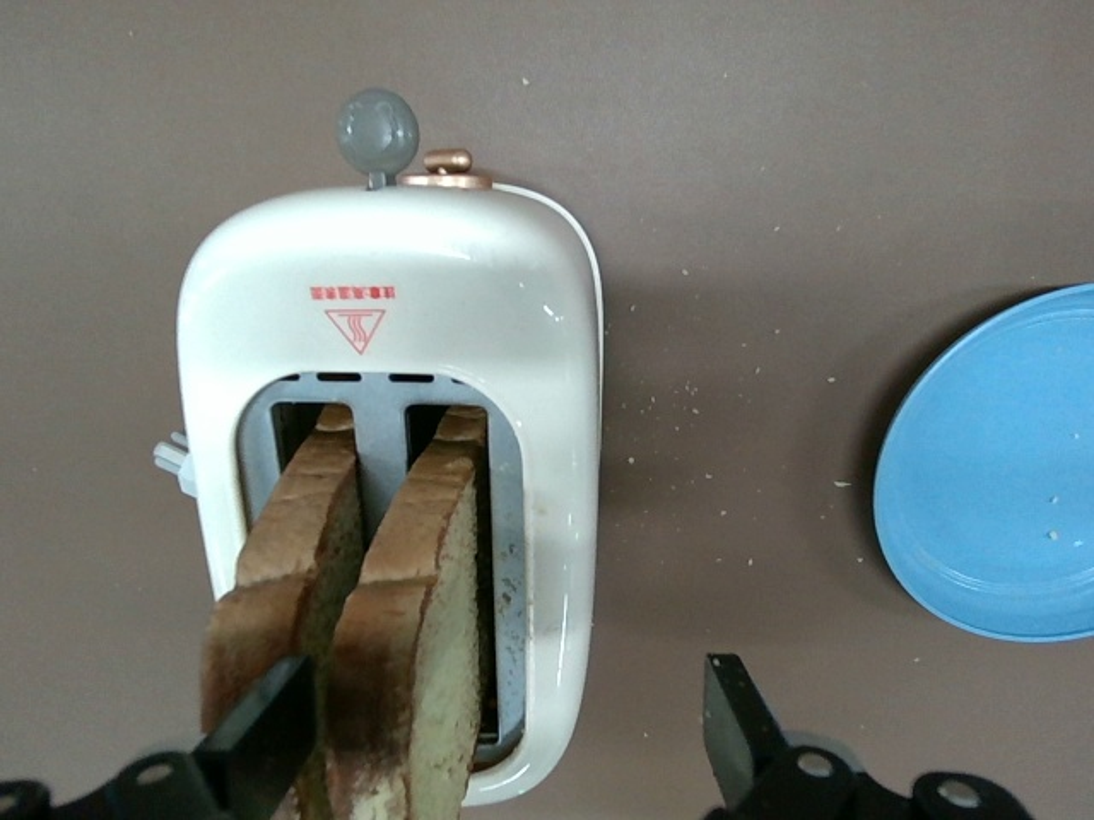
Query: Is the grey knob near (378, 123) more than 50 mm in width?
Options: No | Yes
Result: No
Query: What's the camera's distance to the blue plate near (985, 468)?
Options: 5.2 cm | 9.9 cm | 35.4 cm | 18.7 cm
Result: 35.4 cm
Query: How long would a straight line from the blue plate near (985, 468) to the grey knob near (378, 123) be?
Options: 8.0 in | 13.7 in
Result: 13.7 in
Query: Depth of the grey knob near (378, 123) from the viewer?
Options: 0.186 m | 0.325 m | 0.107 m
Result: 0.186 m
